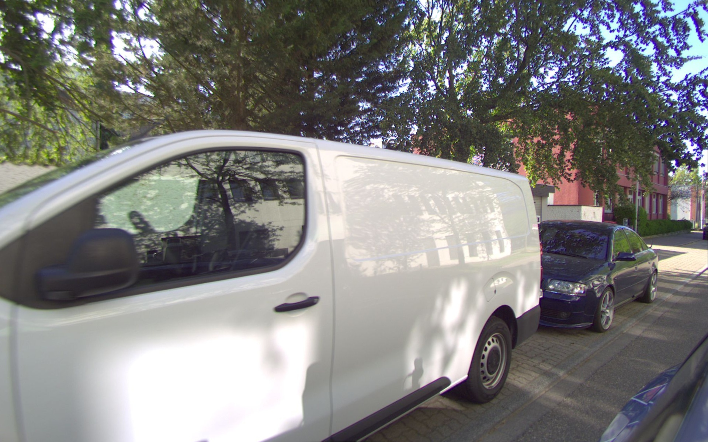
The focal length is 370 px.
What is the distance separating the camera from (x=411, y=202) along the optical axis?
214cm

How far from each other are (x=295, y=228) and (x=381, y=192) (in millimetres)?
513

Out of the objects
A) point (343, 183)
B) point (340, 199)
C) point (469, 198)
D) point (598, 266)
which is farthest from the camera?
point (598, 266)

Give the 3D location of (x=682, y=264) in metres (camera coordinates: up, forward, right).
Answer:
(-1.45, 11.61, 10.58)

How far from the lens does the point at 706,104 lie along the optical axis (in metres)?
8.32

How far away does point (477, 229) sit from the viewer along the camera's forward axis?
278 centimetres

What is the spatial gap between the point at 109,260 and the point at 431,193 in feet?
7.57

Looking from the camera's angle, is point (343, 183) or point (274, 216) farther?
point (343, 183)

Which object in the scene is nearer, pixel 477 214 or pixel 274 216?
pixel 274 216

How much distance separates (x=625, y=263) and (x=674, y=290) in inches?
142

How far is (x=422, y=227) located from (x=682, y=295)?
8.11m

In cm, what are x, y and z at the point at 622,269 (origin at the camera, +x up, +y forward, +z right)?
(-74, 531, 396)

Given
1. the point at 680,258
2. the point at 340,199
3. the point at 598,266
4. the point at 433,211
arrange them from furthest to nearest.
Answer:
the point at 680,258 > the point at 598,266 > the point at 433,211 > the point at 340,199

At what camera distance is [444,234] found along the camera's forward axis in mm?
2489

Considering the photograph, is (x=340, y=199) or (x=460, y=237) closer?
(x=340, y=199)

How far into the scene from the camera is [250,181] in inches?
62.1

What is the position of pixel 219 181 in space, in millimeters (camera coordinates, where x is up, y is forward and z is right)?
(149, 1609, -570)

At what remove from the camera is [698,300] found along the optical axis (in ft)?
22.5

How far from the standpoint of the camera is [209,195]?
5.02 feet

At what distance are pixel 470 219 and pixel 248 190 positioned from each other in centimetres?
176

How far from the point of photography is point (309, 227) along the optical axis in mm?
1760

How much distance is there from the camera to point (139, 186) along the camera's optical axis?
1475 millimetres

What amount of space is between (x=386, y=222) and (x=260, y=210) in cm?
63
